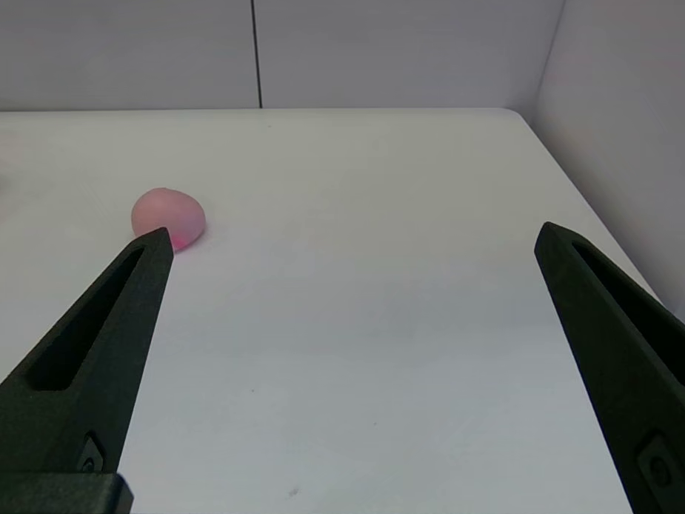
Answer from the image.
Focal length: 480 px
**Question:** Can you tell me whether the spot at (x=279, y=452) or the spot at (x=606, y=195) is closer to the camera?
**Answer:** spot at (x=279, y=452)

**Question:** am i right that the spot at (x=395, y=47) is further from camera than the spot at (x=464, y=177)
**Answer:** Yes

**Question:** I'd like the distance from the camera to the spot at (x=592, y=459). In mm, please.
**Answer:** 285

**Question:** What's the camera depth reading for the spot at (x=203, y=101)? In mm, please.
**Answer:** 670

